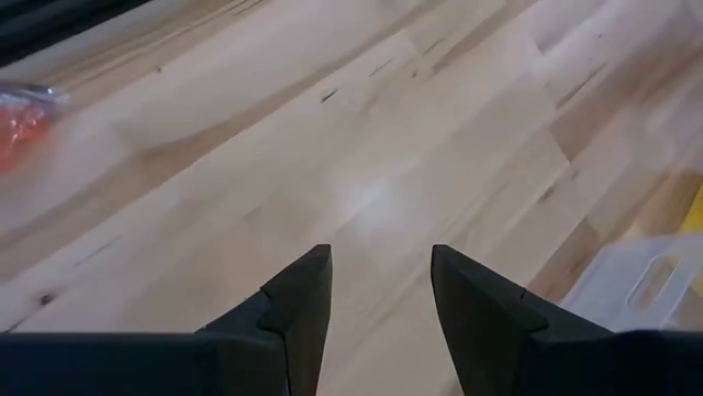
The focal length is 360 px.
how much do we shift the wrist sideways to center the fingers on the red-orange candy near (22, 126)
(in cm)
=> 18 centimeters left
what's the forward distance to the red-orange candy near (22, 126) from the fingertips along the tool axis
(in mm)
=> 90 millimeters
